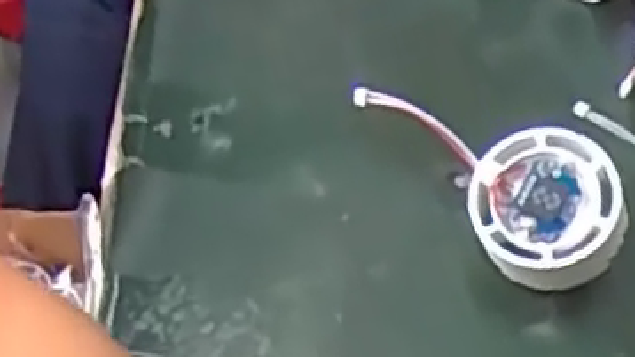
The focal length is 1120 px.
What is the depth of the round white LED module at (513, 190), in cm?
43.3
